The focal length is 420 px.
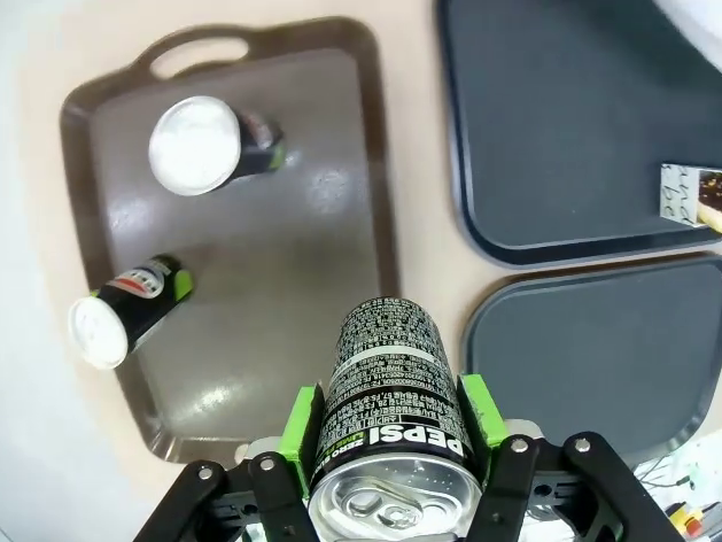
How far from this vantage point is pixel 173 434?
40.5 cm

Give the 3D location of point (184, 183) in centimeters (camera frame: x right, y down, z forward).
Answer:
(-9.6, -4.8, 20.9)

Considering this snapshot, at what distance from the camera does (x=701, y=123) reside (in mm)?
291

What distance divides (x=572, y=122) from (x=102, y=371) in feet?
1.728

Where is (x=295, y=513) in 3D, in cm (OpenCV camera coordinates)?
(-1.5, 5.4, 8.2)

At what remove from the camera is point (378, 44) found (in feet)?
0.944

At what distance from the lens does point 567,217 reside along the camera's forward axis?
328 mm

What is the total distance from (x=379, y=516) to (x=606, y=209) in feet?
1.086

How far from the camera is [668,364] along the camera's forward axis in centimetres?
36.8

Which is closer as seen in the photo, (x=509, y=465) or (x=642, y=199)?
(x=509, y=465)

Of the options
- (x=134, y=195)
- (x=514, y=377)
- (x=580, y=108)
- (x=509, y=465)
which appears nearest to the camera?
(x=509, y=465)

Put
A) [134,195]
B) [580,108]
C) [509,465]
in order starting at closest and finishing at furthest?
[509,465] < [580,108] < [134,195]

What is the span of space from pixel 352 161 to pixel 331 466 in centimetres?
25.7

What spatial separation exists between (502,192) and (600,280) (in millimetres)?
132

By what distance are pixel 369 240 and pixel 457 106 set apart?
13.0 cm

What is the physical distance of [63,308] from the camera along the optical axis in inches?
14.57

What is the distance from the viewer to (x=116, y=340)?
0.240 meters

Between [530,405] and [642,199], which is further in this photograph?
[530,405]

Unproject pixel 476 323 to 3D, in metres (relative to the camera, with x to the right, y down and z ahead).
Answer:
(0.103, 0.046, 0.357)

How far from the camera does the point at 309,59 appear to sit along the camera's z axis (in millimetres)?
296

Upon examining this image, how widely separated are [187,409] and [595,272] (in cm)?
42.5

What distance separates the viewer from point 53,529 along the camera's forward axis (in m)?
0.542

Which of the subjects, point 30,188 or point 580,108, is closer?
point 580,108
